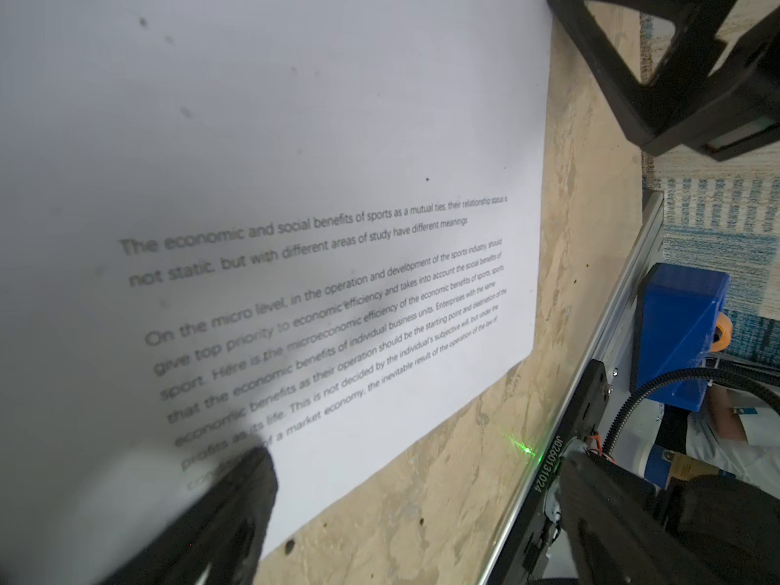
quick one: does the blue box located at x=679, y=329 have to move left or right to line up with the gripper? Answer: Left
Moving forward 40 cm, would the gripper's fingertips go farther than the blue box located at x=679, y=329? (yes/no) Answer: Yes
